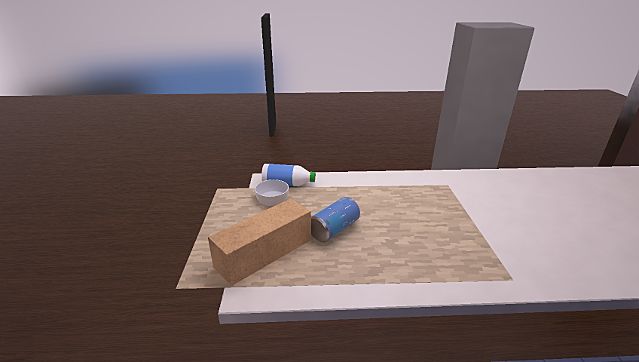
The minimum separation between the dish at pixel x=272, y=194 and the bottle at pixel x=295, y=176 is 0.3 inches.
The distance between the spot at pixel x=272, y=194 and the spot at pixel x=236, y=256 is 13.3 inches.
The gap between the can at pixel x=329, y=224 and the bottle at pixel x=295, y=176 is 5.8 inches.
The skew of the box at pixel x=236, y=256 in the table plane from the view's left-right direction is 43°.
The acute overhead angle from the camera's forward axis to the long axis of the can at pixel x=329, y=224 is 43°.
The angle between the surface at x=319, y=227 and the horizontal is 89°.
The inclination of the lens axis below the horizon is 29°.
